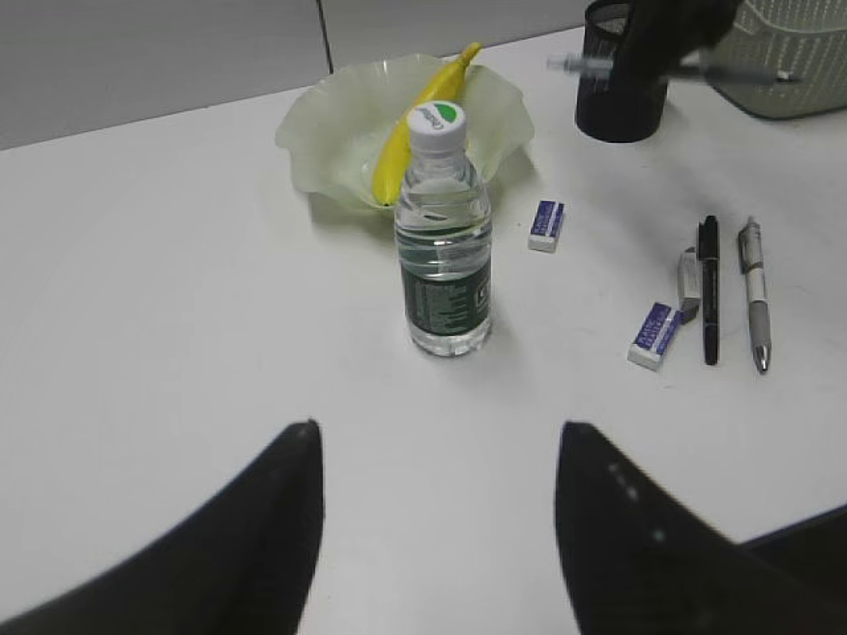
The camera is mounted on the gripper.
How wide do my fingers need to spread to hold the white cap located at column 437, row 122, in meters?
=> Around 0.028 m
Estimate the distance from the camera to the black pen located at column 707, row 234. Use meters.
=> Around 0.492 m
Please compare the white cap located at column 437, row 122 and the eraser located at column 663, row 320 and say which is nearer to the camera.
=> The white cap
